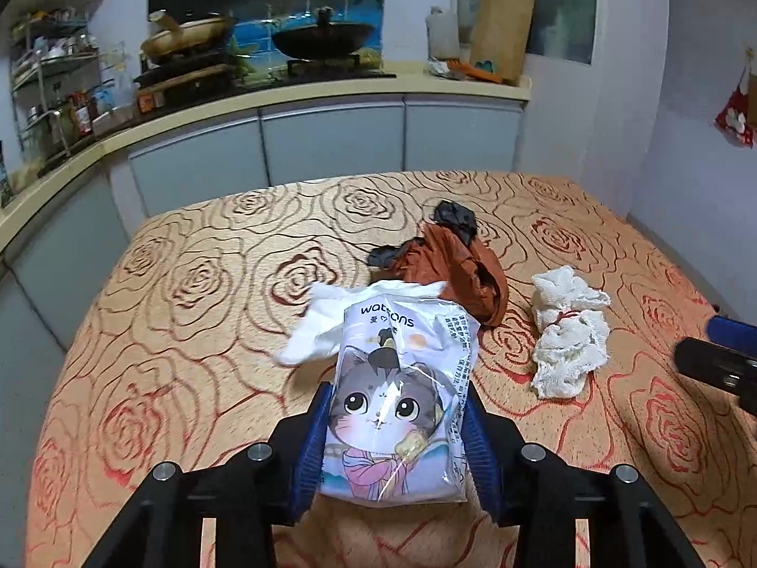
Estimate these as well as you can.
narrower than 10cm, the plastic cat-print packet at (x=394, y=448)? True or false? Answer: True
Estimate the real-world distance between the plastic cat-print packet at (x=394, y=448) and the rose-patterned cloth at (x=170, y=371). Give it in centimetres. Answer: 17.7cm
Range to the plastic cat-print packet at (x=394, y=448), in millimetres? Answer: 90mm
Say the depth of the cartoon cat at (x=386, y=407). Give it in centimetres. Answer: 9.6cm
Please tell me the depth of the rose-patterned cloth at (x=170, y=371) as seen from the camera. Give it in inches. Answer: 7.2in
